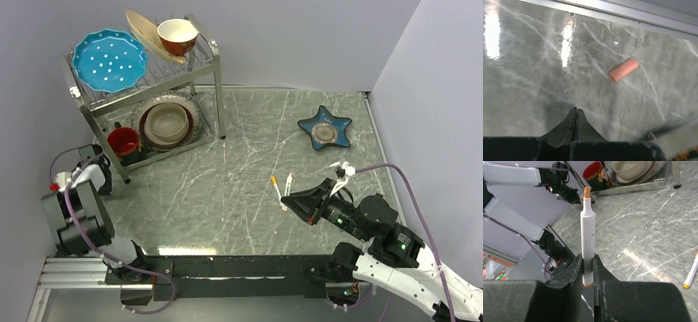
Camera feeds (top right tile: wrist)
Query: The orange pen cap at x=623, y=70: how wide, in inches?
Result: 0.5 inches
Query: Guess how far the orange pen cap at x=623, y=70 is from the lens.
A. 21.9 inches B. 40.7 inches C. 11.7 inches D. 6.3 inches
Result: D
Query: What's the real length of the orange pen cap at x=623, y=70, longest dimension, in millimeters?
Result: 33 millimeters
